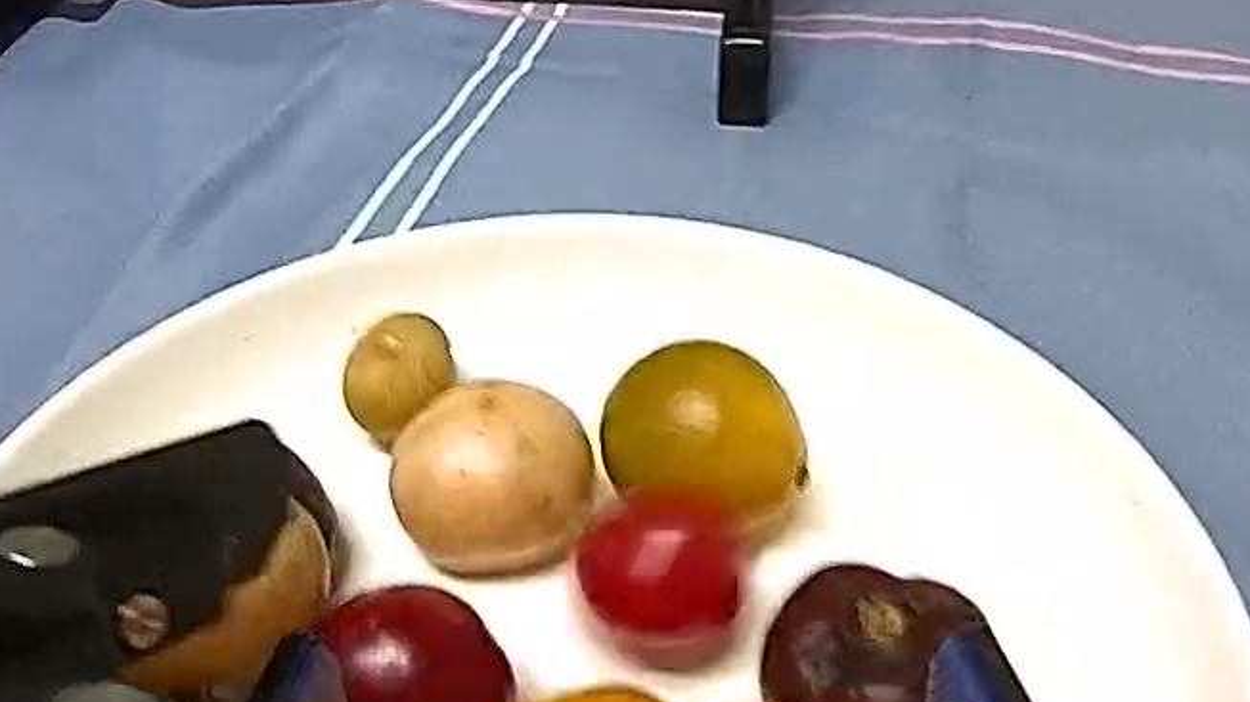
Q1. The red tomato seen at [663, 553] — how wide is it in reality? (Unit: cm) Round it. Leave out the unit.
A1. 3

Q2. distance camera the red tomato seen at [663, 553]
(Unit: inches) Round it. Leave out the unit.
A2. 8

